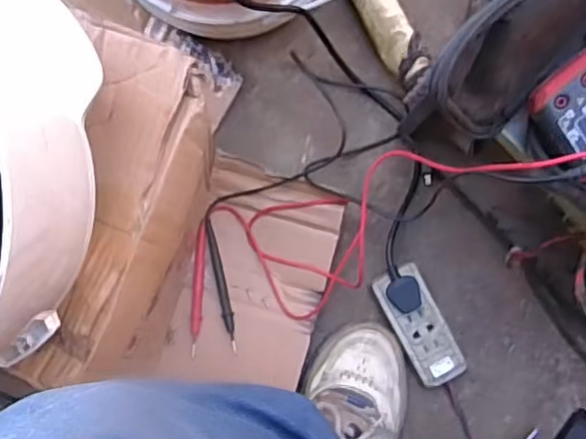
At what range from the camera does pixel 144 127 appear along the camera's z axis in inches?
19.72

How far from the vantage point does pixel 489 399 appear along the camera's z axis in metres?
0.679

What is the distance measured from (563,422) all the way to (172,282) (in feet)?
1.514

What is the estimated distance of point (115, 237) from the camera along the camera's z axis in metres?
0.485

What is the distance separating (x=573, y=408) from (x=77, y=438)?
2.082 feet

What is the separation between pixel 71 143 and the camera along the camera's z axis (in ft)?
1.385

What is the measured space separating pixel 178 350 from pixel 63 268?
22.5 centimetres

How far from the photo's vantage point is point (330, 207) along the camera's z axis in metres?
0.634

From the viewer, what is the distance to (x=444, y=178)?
2.205 ft

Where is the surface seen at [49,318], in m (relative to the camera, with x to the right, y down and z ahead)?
(-0.176, 0.074, 0.434)

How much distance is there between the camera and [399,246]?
0.692 m

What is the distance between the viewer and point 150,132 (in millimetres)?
497

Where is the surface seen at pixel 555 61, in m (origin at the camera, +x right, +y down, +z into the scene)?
(0.177, -0.100, 0.462)

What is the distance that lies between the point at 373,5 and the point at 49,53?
1.193ft

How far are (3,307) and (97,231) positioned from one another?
10.7 cm

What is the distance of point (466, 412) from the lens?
26.44 inches

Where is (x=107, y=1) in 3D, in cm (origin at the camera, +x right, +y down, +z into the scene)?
(-18.4, -20.4, 65.7)

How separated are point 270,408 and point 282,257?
0.296m
